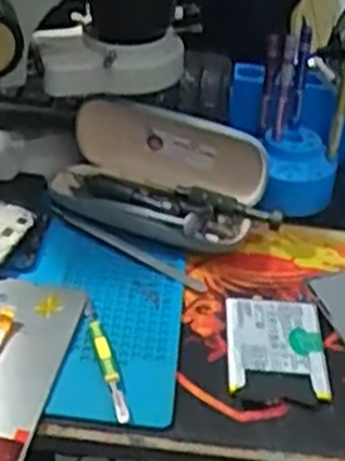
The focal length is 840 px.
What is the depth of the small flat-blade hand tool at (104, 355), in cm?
52.7
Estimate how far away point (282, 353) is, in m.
0.543
